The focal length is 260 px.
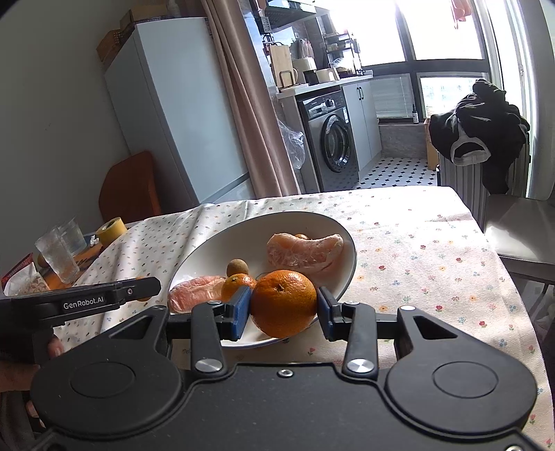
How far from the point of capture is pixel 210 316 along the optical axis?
3.31 inches

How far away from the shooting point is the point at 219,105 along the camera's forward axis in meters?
1.062

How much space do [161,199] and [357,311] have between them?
4.296 ft

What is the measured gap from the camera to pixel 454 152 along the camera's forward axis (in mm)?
841

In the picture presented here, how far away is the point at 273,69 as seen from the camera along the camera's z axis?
141.1cm

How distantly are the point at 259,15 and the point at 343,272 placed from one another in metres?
1.687

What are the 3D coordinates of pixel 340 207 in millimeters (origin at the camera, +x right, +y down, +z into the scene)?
(85, -33, 395)

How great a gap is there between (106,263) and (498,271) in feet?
2.090

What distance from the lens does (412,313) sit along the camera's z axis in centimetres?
8.3

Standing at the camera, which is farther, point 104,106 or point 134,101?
point 104,106

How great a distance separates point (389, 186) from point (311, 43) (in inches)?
68.47

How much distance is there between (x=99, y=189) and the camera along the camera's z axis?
1.123 meters

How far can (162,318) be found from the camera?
0.081 meters

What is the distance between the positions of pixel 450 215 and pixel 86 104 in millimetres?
1574

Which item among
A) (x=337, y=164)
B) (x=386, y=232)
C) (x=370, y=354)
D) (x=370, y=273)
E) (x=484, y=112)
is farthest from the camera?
(x=337, y=164)

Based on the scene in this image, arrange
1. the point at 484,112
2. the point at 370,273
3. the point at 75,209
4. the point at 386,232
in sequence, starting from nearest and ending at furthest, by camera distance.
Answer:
1. the point at 370,273
2. the point at 386,232
3. the point at 484,112
4. the point at 75,209

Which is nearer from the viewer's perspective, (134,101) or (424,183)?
(134,101)

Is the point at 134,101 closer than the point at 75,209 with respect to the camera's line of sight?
Yes

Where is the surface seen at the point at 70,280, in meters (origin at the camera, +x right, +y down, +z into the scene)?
(-0.503, 0.122, 0.441)

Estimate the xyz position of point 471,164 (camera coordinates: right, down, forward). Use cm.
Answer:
(76.5, -26.3, 84.0)

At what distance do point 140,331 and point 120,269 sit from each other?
38.7 centimetres

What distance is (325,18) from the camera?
2077 millimetres

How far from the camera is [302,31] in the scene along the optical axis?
7.160ft
